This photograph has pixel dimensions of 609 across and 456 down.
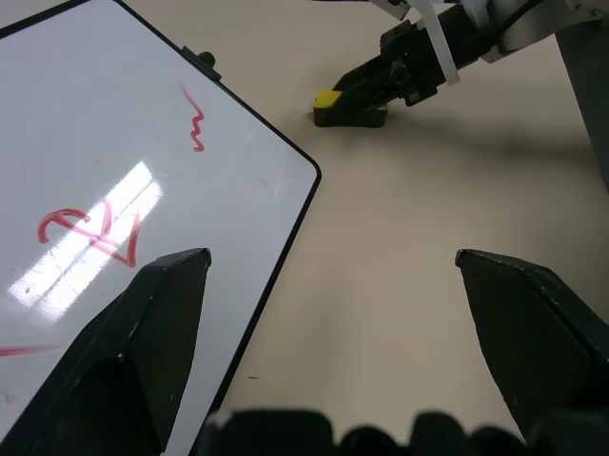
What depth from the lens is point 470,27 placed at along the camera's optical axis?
259 millimetres

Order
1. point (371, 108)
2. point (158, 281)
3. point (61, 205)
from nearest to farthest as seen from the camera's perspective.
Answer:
point (158, 281) → point (61, 205) → point (371, 108)

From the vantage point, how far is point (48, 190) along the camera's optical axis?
6.77 inches

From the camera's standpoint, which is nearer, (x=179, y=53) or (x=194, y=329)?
(x=194, y=329)

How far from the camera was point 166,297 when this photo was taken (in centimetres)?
7.3

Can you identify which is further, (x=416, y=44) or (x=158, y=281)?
(x=416, y=44)

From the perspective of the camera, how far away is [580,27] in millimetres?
263

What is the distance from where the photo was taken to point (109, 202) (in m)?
0.187

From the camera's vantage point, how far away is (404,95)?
0.981ft

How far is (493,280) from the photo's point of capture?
86 mm

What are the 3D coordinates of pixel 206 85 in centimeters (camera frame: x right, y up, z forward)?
(-6.8, 10.2, 26.1)

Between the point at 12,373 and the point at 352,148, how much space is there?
10.42 inches

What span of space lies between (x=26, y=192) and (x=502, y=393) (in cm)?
19.6

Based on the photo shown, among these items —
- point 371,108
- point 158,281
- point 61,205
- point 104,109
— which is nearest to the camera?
point 158,281

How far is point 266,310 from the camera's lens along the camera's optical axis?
0.708 ft

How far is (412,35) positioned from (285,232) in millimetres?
172

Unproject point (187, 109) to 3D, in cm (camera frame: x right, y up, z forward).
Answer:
(-7.5, 7.8, 24.1)

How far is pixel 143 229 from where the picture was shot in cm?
19.2

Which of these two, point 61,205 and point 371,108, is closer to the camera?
point 61,205

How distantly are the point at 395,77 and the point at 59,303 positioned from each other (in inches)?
10.28

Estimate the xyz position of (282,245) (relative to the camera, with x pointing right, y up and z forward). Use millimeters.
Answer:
(-14, -10, 240)

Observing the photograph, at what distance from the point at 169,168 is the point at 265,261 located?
78 millimetres

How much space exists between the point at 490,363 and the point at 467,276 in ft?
0.075
